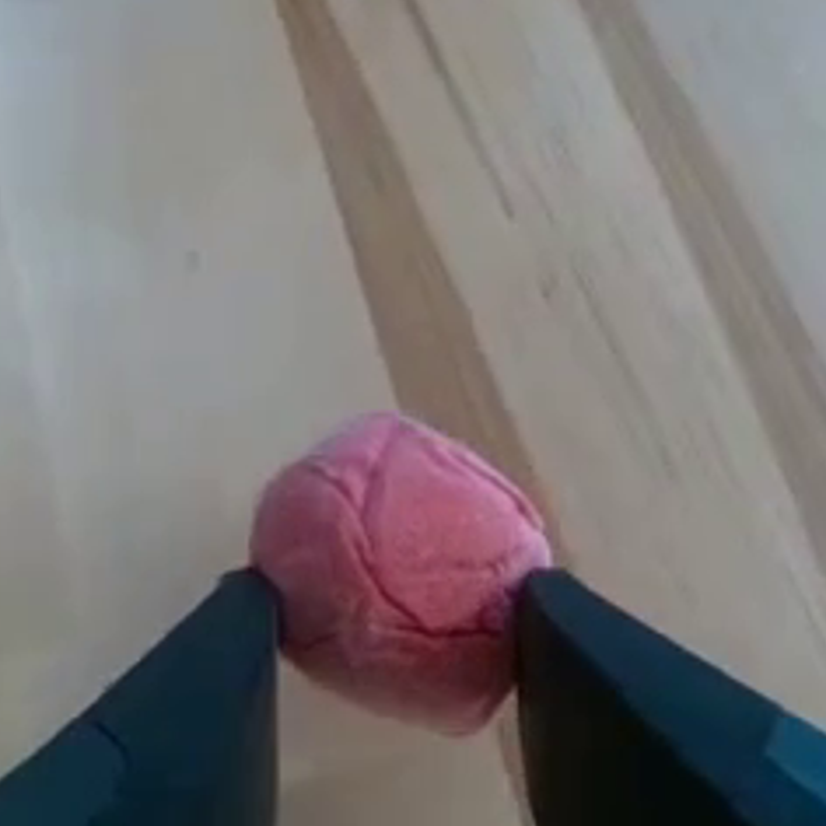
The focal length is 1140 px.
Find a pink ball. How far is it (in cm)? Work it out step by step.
Location: (400, 544)
Edge pixels: (336, 690), (458, 446)
Size in the image = sqrt((458 - 336)^2 + (690 - 446)^2) = 273 px
Actual size ≈ 2.6 cm
Distance = focal length * actual size / size in the image = 1140 * 2.6 / 273 = 10.9 cm
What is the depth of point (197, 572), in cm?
13.6
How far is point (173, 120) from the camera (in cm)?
16.1
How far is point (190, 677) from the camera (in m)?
0.080
